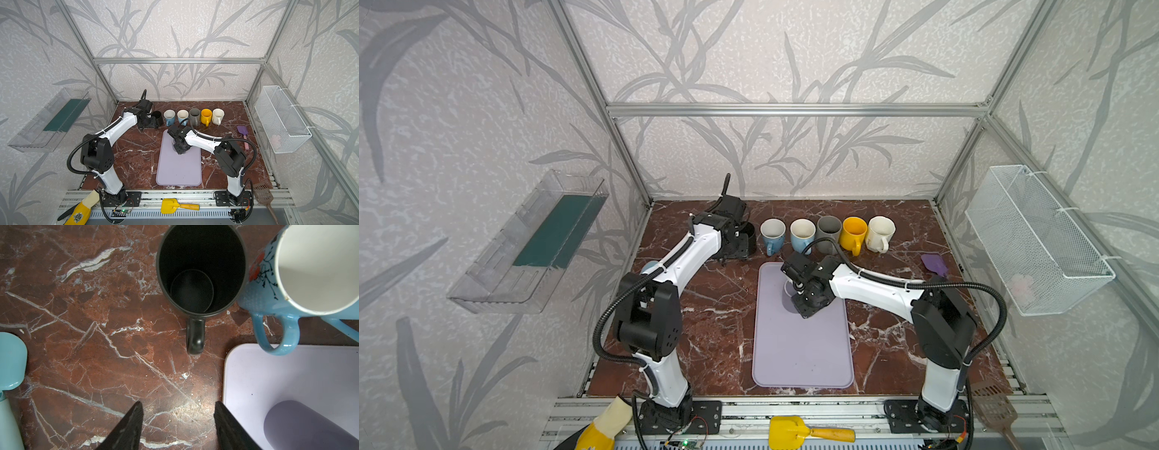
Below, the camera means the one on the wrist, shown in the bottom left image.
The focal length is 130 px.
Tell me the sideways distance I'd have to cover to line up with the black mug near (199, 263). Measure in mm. right by 33 millimetres
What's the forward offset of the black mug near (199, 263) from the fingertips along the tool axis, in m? 0.143 metres
